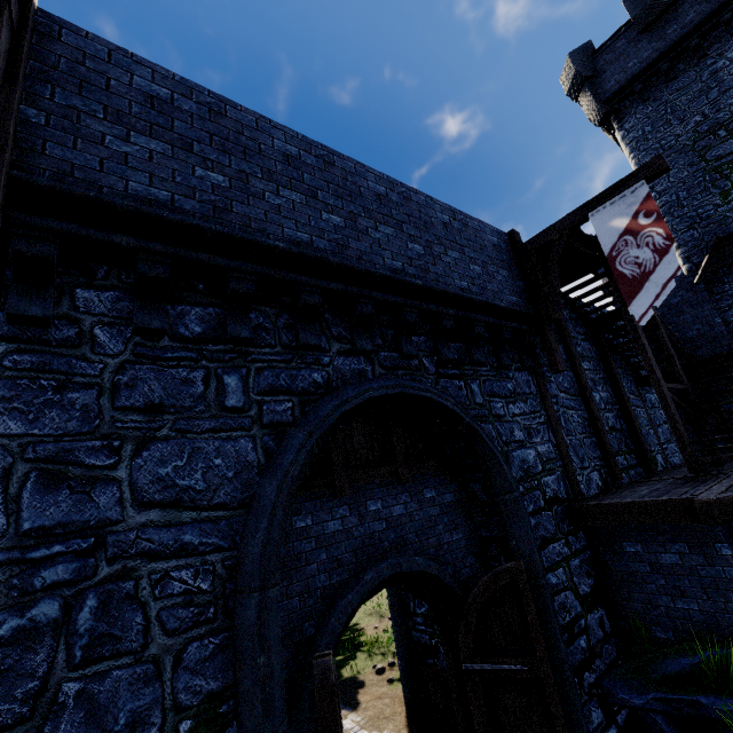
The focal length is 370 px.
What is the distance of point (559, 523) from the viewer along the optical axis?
7.62 m

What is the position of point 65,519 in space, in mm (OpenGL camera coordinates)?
(-2669, -1357, -3254)

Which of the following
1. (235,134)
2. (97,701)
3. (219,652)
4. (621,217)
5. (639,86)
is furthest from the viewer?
(639,86)

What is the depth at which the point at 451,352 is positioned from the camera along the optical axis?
718 cm

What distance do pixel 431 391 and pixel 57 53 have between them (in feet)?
21.3

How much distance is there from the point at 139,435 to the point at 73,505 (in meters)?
0.78

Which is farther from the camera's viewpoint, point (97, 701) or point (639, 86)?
point (639, 86)

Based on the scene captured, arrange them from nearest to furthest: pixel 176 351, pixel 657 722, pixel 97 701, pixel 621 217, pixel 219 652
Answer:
pixel 97 701
pixel 219 652
pixel 176 351
pixel 657 722
pixel 621 217

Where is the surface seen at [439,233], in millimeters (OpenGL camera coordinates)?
(1555, 2853, -7836)

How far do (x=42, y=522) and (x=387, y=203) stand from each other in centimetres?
677

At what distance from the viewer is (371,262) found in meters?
6.18

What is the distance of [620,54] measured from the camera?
1692 centimetres

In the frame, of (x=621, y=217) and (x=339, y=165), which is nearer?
(x=339, y=165)

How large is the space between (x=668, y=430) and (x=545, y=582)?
36.1 feet

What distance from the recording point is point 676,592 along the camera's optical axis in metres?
6.84

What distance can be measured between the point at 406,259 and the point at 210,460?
4.76 meters

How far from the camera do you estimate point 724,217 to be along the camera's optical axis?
14102 millimetres

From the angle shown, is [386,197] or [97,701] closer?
[97,701]

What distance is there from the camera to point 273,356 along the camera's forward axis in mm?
5027

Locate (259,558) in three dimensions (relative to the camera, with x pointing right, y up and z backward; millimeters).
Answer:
(-1123, -2011, -3842)

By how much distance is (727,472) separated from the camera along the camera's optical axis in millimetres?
8570

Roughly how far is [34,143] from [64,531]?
3.81 metres

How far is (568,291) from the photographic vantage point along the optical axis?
37.2 ft
